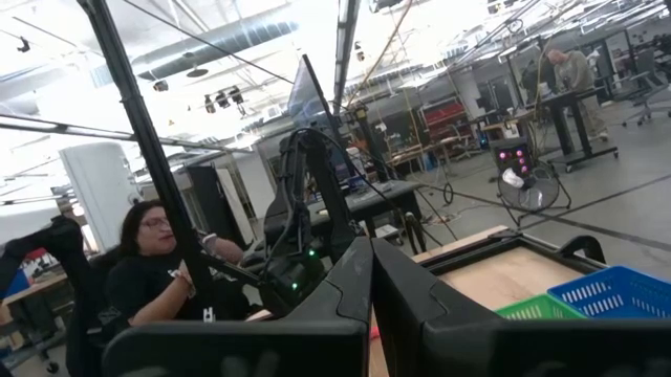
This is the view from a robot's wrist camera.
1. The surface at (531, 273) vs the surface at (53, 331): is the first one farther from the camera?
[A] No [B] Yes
A
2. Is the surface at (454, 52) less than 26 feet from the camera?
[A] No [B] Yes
B
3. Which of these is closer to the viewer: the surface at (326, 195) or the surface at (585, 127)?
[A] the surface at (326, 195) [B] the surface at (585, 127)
A
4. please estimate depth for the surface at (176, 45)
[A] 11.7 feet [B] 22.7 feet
A
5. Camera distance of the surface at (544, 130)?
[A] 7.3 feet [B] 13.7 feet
B
